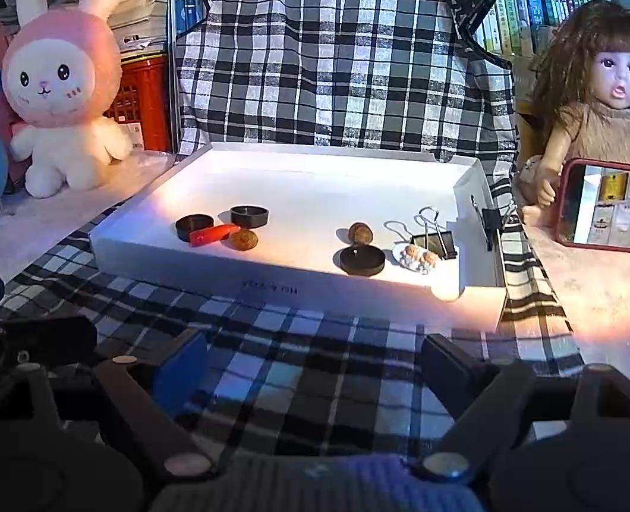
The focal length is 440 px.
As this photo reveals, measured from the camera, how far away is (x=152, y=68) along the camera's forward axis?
52.6cm

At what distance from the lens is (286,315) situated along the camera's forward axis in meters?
0.286

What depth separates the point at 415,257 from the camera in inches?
12.53

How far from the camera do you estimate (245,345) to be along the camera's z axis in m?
0.262

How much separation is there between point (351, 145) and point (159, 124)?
10.99 inches

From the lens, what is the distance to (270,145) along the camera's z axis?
1.568ft

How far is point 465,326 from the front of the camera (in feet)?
0.869

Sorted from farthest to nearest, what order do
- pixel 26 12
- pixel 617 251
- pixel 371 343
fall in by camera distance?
pixel 26 12, pixel 617 251, pixel 371 343

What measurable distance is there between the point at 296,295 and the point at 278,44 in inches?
12.39

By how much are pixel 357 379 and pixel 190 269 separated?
0.454 feet

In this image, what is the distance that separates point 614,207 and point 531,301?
15.0 cm

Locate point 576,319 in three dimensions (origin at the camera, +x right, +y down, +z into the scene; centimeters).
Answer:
(18.2, 4.7, 26.9)

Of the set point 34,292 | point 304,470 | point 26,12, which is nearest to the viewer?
point 304,470

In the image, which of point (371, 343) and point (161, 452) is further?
point (371, 343)

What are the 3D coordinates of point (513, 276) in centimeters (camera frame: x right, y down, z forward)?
(15.2, 1.7, 31.5)

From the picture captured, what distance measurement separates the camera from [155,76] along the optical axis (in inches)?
21.07

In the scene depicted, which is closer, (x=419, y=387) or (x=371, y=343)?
(x=419, y=387)

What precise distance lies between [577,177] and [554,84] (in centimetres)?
11.4

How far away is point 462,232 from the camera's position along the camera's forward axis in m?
0.365

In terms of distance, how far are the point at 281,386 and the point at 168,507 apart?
19.0 cm

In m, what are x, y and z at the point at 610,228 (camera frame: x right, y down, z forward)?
(0.268, -0.021, 0.338)

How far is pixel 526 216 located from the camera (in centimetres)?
38.0
